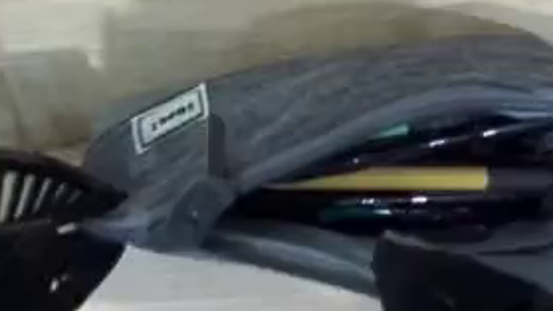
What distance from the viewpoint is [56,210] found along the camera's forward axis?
0.269m

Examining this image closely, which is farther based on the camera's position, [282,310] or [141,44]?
[282,310]

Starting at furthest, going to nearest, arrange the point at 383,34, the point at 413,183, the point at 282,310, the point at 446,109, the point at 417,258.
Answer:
the point at 282,310
the point at 383,34
the point at 413,183
the point at 446,109
the point at 417,258

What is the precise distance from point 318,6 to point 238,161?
0.098 metres

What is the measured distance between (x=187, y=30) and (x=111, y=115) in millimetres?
54

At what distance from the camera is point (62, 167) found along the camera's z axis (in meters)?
0.270

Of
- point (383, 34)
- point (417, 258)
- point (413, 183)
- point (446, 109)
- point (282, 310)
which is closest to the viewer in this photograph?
point (417, 258)

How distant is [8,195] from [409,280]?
0.534 ft

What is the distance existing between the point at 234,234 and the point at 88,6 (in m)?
0.130

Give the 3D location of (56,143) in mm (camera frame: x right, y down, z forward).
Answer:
(-110, -6, 354)

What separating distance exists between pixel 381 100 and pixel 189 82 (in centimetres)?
11.8

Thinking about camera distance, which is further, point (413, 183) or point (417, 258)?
point (413, 183)

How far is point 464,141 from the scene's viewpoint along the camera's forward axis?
29.4 centimetres

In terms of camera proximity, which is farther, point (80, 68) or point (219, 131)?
point (80, 68)

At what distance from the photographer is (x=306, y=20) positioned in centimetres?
32.8

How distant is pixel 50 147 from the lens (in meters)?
0.355

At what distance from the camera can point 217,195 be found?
0.851 ft

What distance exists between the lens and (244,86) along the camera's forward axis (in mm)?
293

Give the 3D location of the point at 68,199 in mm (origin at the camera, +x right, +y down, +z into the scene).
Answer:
(-81, 17, 274)

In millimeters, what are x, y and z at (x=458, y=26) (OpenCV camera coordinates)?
(78, -56, 327)

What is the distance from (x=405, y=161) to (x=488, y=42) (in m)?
0.055

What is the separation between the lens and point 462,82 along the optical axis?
9.76 inches

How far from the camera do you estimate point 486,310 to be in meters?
0.147
